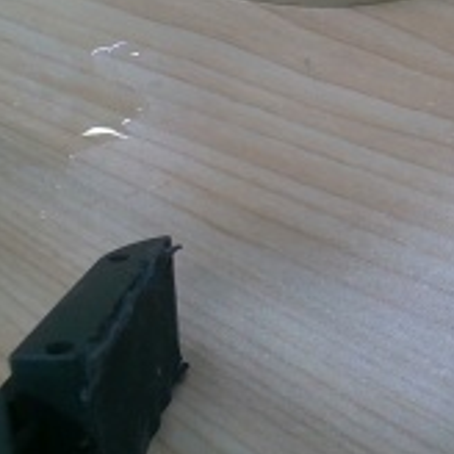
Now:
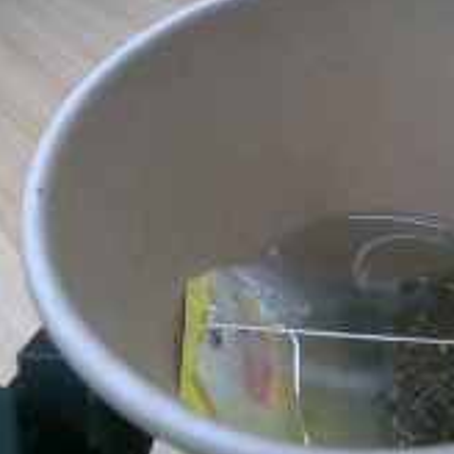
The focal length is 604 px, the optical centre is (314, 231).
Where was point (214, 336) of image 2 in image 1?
out of view
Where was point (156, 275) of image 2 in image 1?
out of view
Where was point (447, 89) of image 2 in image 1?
out of view
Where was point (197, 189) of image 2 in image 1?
out of view
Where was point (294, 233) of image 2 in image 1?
out of view
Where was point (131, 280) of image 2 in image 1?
out of view
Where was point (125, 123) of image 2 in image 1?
out of view
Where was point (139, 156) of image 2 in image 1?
out of view
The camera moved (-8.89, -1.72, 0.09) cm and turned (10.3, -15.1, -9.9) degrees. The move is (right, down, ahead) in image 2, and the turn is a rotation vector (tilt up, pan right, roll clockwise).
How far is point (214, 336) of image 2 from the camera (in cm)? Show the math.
Match in image 1: out of view, so can't triangulate
Depth by eye ≈ 9.7 cm
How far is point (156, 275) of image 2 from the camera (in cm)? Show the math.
Match in image 1: out of view, so can't triangulate
Depth by eye ≈ 9.1 cm
